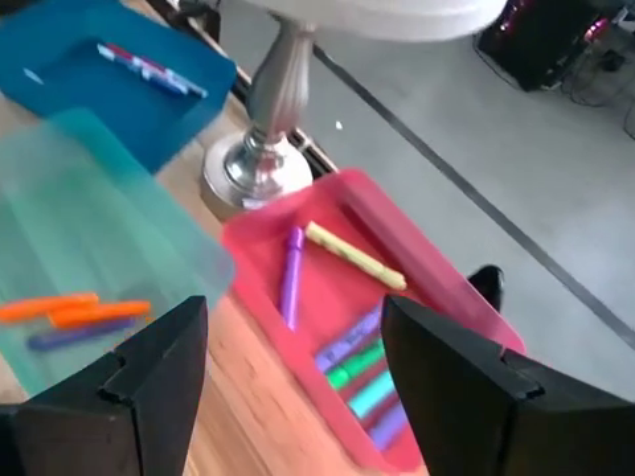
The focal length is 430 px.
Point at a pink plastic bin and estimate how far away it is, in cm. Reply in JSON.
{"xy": [344, 202], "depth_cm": 50.1}
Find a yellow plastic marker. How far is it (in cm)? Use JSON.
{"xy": [318, 233], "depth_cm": 47.1}
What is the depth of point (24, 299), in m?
0.388
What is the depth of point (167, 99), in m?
0.571
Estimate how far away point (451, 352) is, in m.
0.074
